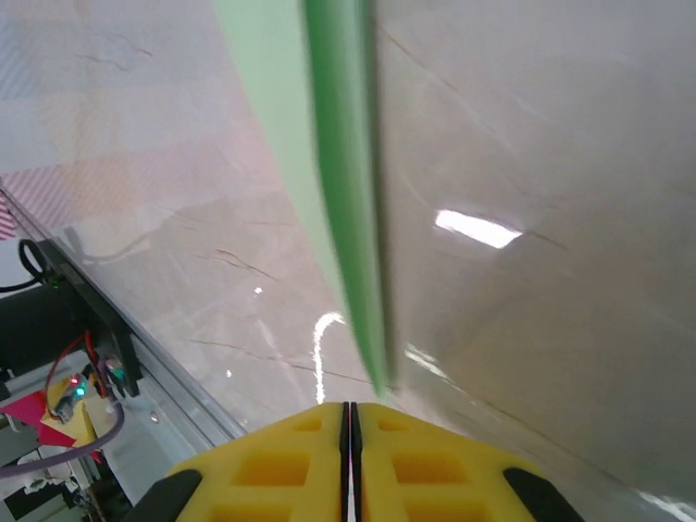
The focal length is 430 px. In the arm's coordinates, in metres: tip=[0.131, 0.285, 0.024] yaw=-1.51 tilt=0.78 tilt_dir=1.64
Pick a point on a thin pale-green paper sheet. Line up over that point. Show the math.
Thin pale-green paper sheet: pixel (300, 51)
Spot straight below the gripper: (399, 384)
Error right in the image ≈ -0.029 m
Error up in the image ≈ 0.073 m
Image right, in the arm's axes = (cos(yaw), sin(yaw)) = (cos(-1.51), sin(-1.51)) = (0.061, -0.998)
Image up, in the arm's axes = (-sin(yaw), cos(yaw)) = (0.998, 0.061)
Move = error right * image right + error up * image up = -0.029 * (0.061, -0.998) + 0.073 * (0.998, 0.061) = (0.071, 0.033) m
Goal = tip + move = (0.131, 0.285) + (0.071, 0.033) = (0.202, 0.318) m
Length of the move = sqrt(0.071^2 + 0.033^2) = 0.078 m
Lined up before the move (within 0.02 m)? 0.078 >= 0.02, so no
